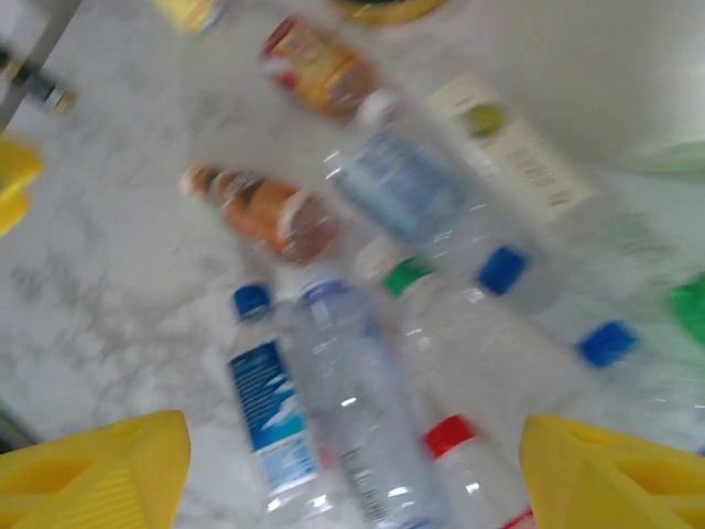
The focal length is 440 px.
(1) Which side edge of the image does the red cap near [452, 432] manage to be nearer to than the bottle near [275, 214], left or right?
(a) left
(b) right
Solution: b
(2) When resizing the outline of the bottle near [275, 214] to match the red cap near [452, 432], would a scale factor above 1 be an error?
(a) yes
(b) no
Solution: a
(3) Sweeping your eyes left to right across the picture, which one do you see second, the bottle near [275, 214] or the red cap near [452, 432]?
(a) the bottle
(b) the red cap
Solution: b
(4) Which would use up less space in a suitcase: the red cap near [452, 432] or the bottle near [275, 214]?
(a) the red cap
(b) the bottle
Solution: a
